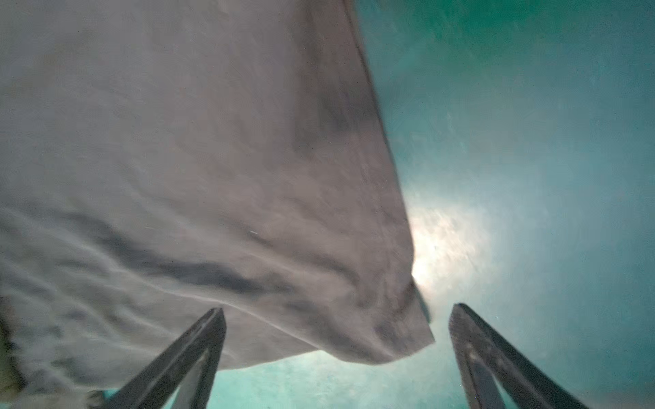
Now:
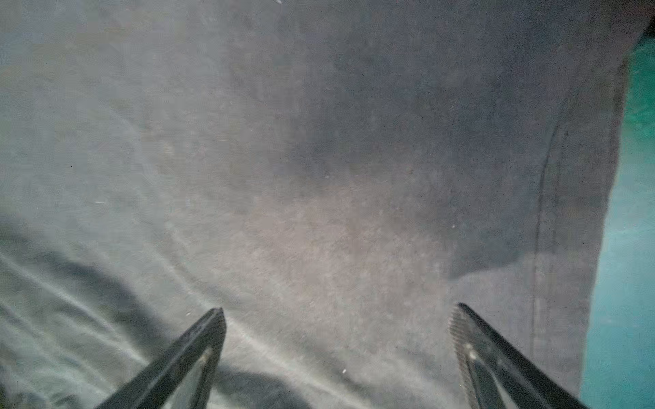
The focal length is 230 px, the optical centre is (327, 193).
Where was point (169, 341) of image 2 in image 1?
[141, 258]
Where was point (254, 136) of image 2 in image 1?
[170, 82]
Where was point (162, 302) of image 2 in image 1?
[133, 224]
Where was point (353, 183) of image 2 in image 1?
[228, 93]
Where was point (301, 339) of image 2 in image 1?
[224, 218]
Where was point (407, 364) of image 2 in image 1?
[292, 212]
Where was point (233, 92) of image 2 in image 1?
[155, 59]
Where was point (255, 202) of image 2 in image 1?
[177, 124]
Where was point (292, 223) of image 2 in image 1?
[201, 130]
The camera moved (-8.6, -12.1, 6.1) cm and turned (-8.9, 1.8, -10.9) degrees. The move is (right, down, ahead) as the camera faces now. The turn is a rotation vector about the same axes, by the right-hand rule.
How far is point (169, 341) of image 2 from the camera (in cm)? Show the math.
Match in image 1: (141, 258)
Lens distortion: small, but non-square pixels can throw off triangulation
Depth ≈ 18.1 cm
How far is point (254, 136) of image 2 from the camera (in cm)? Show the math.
Match in image 1: (170, 82)
Lens distortion: small, but non-square pixels can throw off triangulation
Depth ≈ 12.2 cm
